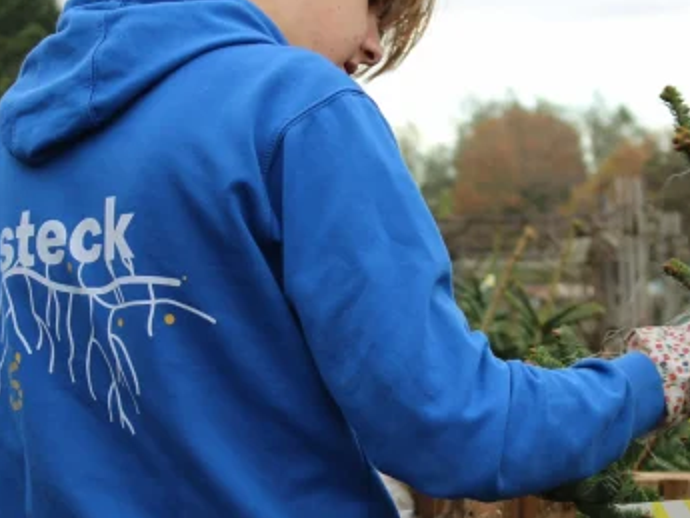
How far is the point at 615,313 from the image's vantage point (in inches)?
542

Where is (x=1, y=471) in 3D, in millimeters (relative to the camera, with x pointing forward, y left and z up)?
(1933, 385, -238)

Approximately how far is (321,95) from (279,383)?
291 millimetres

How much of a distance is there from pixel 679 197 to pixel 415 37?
31603mm

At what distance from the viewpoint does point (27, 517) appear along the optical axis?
189 cm

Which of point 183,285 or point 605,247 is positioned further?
point 605,247

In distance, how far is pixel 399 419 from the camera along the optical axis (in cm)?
163

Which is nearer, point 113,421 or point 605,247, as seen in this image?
point 113,421

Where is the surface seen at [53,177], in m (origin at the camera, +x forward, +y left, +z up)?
(1.83, 0.31, 0.09)

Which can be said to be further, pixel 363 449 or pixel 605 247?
pixel 605 247

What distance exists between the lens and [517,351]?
624 cm

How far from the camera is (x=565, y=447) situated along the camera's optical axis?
67.7 inches

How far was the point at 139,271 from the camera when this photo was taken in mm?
1732

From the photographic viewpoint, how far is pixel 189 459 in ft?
5.60

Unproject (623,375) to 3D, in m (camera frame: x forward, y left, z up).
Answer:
(1.82, -0.30, -0.12)

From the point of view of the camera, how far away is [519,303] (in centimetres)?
644

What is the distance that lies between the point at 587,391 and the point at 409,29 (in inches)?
21.4

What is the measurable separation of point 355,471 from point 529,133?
47555 mm

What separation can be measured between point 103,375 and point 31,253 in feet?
0.55

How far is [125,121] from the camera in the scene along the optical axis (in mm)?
1783

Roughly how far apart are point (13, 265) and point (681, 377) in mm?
745
